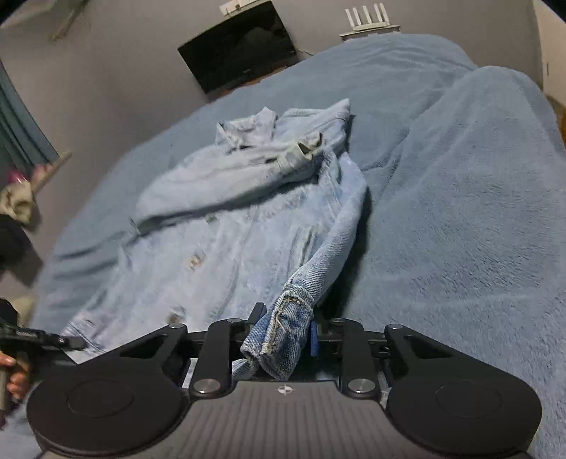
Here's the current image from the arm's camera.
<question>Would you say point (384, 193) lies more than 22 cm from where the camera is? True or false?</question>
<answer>true</answer>
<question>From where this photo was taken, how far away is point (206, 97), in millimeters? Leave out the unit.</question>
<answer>2021</answer>
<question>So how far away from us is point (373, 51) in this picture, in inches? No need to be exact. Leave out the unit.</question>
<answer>28</answer>
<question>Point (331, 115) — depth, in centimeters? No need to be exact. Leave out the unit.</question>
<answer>45</answer>
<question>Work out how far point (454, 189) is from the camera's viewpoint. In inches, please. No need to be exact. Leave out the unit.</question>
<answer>8</answer>
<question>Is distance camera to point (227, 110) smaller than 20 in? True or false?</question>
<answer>false</answer>
